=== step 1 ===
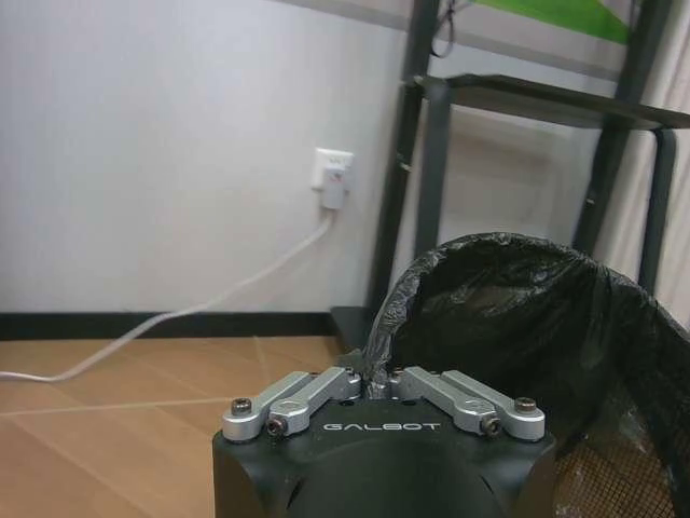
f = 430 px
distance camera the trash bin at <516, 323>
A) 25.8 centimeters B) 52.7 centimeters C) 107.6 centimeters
A

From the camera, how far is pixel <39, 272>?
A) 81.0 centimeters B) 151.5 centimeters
A

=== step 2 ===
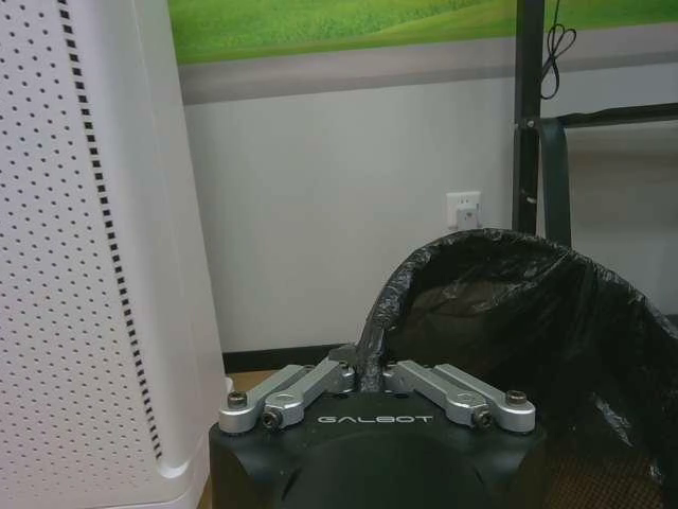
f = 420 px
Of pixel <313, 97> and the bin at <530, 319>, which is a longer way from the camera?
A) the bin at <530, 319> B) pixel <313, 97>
B

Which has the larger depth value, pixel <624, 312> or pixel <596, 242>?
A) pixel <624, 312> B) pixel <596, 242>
B

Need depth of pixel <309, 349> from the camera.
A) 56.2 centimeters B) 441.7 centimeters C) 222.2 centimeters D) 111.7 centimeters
D

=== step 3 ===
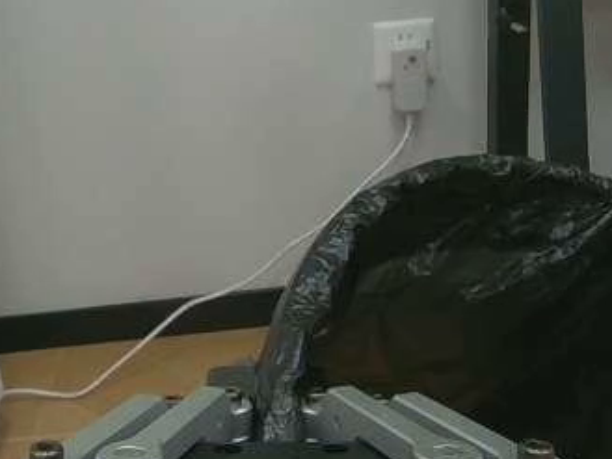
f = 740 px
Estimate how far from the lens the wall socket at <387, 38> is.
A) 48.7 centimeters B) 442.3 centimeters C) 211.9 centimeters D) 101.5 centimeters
D

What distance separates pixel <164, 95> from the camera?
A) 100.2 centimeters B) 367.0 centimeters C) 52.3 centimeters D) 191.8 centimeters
A

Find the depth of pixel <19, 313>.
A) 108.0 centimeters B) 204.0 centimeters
A

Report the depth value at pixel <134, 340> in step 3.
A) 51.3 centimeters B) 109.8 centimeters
B

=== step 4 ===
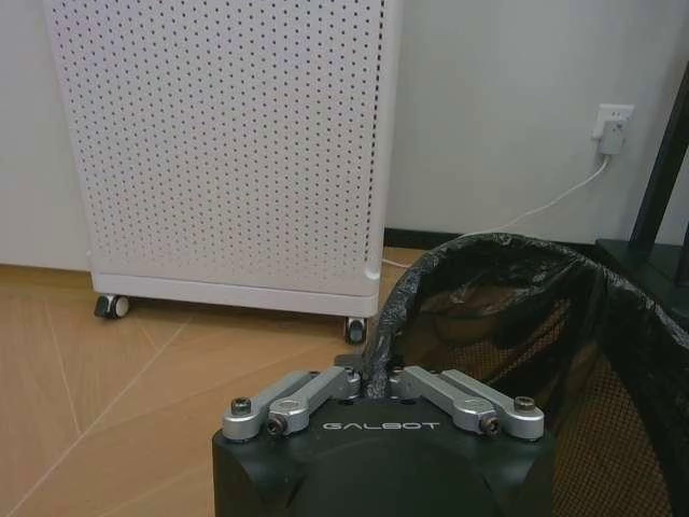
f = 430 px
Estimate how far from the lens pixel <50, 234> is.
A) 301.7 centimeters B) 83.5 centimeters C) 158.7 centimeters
B

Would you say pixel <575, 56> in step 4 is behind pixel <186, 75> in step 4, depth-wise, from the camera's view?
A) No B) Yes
B

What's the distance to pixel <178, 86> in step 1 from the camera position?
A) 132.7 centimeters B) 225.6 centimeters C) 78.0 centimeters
C

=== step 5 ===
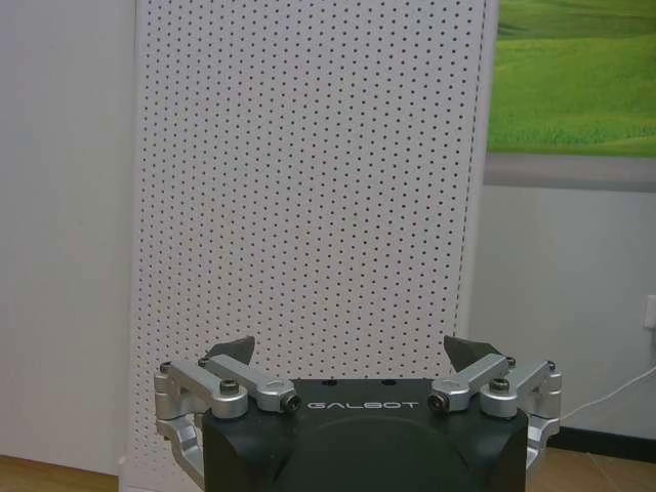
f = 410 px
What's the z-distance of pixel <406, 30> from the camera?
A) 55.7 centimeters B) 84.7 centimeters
A

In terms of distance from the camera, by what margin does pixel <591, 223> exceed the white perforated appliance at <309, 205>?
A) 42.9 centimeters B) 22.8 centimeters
A

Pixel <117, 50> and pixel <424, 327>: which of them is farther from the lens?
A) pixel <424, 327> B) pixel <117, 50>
B

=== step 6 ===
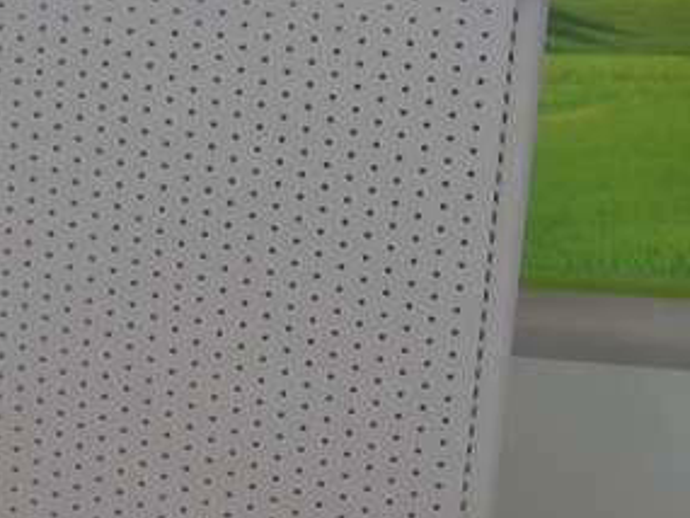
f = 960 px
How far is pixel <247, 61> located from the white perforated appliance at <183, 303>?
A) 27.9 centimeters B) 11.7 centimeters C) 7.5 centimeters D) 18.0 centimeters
D

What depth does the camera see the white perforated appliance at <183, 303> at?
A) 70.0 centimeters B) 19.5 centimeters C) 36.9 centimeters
A

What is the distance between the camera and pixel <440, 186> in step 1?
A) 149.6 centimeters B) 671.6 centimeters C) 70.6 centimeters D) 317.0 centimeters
C

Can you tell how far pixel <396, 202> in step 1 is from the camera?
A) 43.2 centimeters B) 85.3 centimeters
B

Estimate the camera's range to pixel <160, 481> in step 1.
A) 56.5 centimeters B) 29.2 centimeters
A

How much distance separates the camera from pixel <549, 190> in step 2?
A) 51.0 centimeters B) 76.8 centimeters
B

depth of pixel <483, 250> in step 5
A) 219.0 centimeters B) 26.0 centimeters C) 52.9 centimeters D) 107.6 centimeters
D

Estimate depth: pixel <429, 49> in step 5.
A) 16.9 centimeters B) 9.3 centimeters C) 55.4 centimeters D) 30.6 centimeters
C

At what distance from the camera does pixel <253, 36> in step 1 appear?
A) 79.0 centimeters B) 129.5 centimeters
A

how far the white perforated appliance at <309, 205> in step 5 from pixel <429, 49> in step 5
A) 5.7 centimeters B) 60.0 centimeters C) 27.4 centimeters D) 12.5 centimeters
C

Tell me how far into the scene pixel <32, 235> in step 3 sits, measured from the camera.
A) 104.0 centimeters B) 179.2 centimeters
A

